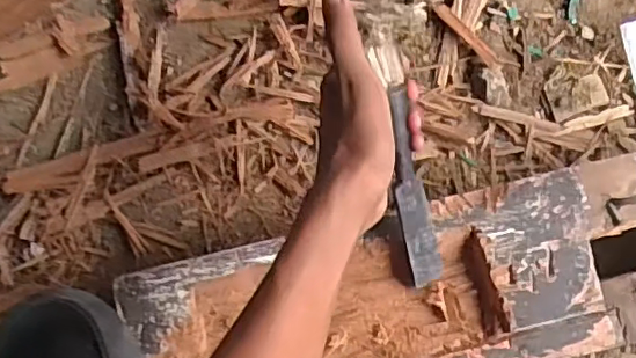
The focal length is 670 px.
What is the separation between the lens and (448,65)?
23.05 inches

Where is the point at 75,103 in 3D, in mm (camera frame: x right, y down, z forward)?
(-201, -62, 620)

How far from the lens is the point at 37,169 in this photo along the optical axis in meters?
0.596

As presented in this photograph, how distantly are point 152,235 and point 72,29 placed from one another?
0.196m

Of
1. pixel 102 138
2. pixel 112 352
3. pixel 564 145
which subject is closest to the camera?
pixel 112 352

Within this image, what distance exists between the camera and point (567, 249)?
1.557ft

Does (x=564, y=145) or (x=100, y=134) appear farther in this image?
(x=100, y=134)

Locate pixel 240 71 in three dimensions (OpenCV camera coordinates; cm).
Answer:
(-6.4, -9.2, 61.2)

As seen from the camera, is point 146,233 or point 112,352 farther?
point 146,233

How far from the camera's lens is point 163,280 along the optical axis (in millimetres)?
520

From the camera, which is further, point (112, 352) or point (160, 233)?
point (160, 233)

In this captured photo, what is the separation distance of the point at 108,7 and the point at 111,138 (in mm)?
130

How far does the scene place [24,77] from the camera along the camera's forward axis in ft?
2.044

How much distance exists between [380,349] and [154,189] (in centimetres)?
23.5

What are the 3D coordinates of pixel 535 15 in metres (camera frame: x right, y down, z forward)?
(0.194, -0.146, 0.588)

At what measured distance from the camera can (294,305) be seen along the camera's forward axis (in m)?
0.326

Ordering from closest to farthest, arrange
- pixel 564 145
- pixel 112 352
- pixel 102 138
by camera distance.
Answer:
pixel 112 352
pixel 564 145
pixel 102 138

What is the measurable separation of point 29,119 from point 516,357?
0.446 meters

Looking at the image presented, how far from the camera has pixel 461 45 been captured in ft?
1.914

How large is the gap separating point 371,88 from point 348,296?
0.631 ft

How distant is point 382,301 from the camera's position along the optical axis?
1.667 ft

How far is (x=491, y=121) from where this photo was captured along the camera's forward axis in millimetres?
569

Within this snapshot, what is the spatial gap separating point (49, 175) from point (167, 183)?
93 millimetres
